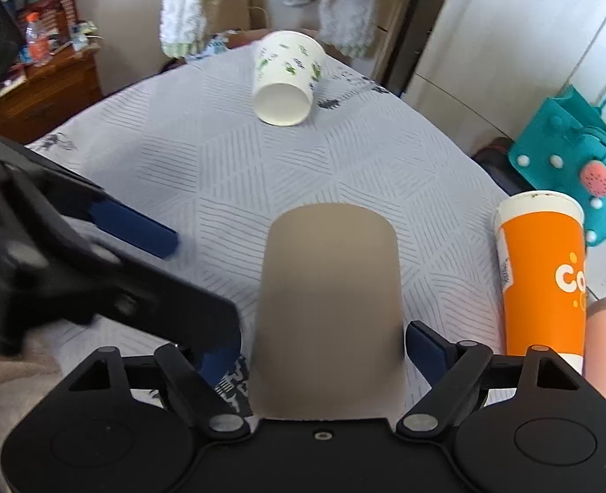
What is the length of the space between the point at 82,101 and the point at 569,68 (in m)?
1.346

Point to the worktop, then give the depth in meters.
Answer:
(212, 158), 0.263 meters

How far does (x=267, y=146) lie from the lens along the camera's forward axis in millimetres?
278

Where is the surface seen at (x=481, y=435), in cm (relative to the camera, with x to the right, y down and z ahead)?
(3.2, 3.4, 4.6)

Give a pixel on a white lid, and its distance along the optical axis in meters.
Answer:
(541,201), 0.202 meters

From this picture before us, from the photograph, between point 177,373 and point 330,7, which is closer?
point 177,373

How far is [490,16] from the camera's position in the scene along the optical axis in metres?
0.540

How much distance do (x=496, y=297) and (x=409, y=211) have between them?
10.4 cm

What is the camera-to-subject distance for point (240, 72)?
33.1cm

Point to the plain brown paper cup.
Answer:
(329, 308)

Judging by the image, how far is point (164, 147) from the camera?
26.2 cm

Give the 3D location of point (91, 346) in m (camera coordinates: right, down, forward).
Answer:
(-0.135, 0.062, 0.169)

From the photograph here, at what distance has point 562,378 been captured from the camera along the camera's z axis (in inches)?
2.40

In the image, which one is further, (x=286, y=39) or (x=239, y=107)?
(x=239, y=107)

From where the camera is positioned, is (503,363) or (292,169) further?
(292,169)

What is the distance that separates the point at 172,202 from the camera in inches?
9.24

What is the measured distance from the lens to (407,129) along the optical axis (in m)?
0.321

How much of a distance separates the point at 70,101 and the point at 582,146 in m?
1.322

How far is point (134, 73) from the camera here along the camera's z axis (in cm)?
117.5

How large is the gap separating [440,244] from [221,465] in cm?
24.4
